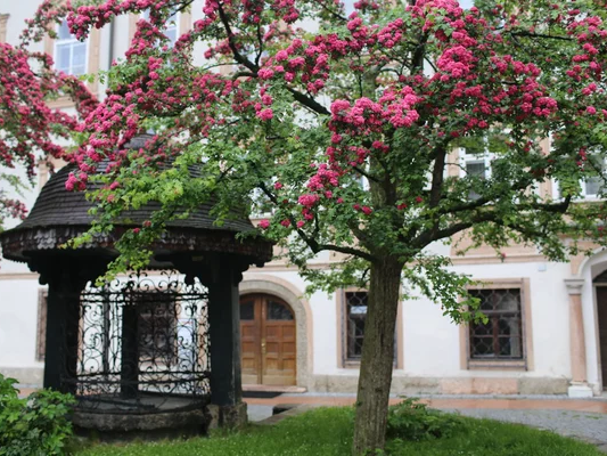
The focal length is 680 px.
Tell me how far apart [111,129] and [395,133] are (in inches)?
93.0

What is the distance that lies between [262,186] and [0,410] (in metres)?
3.25

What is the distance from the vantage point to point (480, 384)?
13.8 m

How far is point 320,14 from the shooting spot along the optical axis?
8.25 m

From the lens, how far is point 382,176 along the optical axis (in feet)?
23.5

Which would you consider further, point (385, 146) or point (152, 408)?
point (152, 408)

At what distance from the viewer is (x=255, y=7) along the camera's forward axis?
21.6 feet

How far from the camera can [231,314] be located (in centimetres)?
796

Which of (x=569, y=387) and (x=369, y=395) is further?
(x=569, y=387)

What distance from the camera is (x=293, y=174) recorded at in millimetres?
5218

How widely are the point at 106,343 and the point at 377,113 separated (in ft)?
15.1

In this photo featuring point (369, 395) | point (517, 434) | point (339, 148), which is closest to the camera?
point (339, 148)

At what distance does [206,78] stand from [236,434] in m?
3.87

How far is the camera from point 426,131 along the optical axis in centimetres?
551

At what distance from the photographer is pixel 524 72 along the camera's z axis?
547 cm

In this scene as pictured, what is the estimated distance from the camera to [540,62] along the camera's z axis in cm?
603

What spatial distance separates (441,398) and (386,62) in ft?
28.8

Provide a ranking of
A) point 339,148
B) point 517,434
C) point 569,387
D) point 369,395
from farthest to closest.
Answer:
1. point 569,387
2. point 517,434
3. point 369,395
4. point 339,148

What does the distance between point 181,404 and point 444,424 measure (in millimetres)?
3107

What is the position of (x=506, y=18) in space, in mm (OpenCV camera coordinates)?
(1907, -1966, 6444)

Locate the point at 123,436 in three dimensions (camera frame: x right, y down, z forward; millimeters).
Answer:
(-1933, 2232, 7319)

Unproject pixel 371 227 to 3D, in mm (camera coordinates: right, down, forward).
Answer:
(585, -5, 5857)
